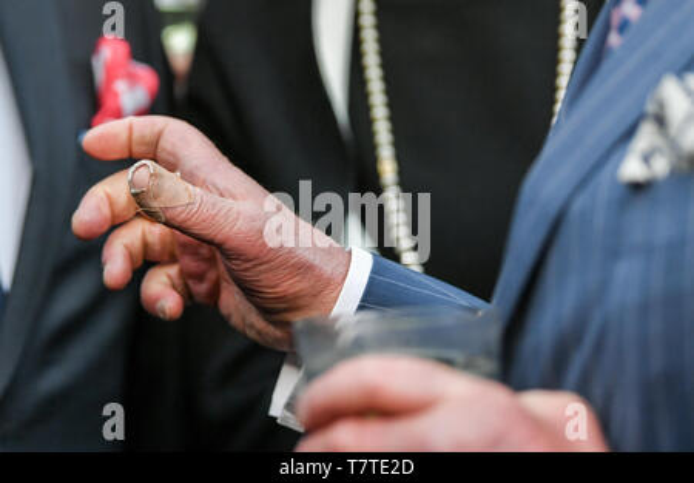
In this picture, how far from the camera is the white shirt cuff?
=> 77.2 cm.
